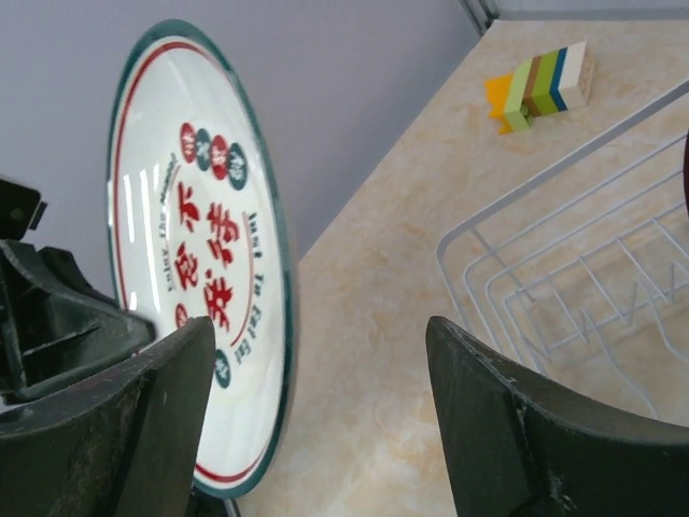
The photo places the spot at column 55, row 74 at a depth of 51 cm.
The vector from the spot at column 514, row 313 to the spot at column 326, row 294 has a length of 26 cm.
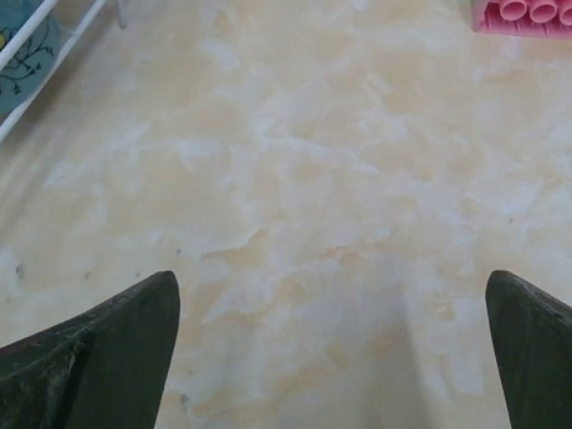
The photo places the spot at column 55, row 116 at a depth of 26 cm.
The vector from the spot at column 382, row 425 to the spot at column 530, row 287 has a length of 9 cm.
